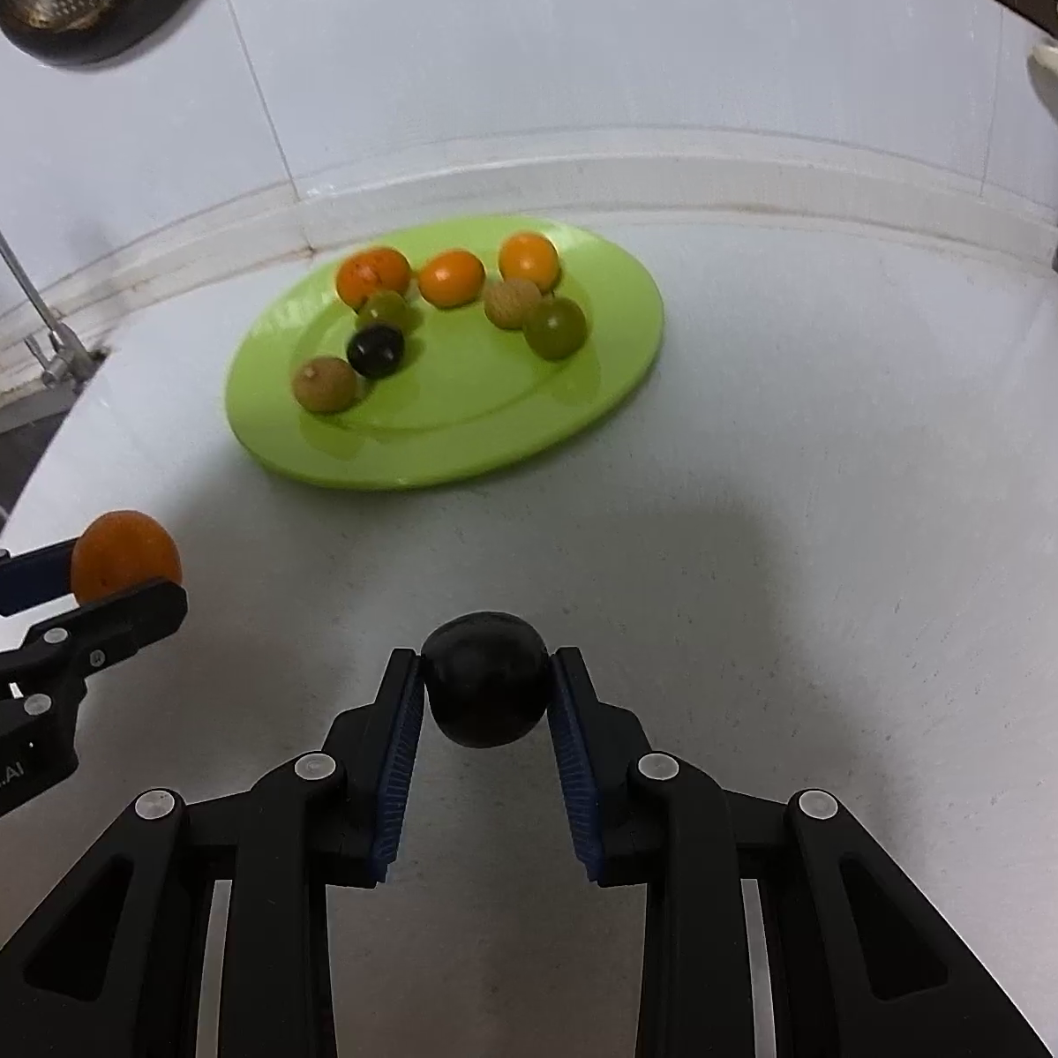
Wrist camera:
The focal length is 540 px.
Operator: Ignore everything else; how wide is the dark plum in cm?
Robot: 2.6
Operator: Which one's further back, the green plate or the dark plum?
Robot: green plate
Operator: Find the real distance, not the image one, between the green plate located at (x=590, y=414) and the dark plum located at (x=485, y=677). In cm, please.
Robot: 11.5
